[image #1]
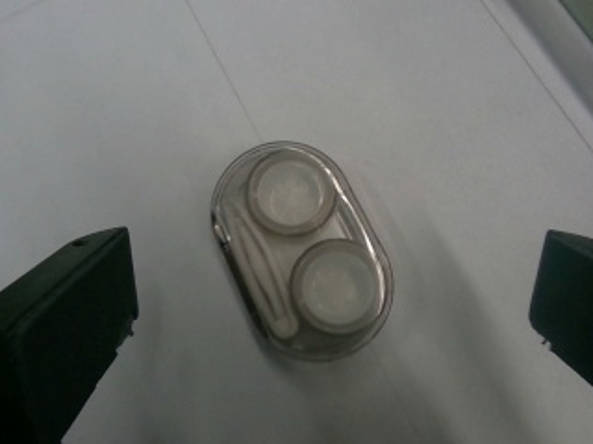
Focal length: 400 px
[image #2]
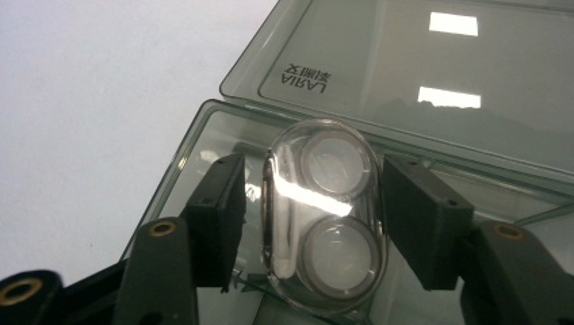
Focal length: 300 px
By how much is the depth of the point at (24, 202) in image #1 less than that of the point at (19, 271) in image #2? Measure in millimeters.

28 mm

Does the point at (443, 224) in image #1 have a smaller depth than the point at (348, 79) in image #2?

yes

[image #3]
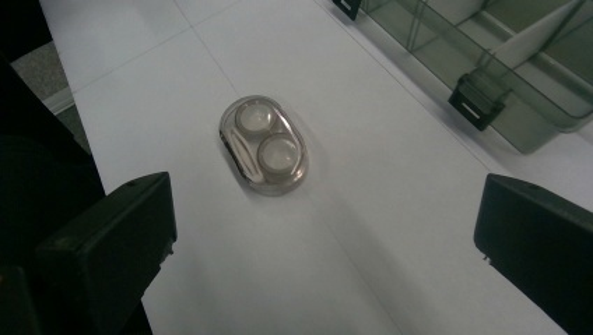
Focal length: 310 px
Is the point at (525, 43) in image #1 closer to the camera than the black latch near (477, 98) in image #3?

yes

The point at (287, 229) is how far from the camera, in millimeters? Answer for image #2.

85 mm

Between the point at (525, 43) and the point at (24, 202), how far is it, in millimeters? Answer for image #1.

182 mm

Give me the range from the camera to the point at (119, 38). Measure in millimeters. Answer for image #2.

220 mm

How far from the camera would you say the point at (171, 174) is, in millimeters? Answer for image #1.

137 mm

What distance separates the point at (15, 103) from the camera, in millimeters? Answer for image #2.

214 mm

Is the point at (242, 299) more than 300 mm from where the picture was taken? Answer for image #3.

no

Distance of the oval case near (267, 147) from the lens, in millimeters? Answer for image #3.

172 mm

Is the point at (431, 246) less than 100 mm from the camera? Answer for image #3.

no

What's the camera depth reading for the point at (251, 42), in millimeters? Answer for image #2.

180 mm

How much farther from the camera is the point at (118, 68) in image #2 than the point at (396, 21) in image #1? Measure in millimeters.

67 mm

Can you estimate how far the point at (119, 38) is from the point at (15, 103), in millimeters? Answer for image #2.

89 mm

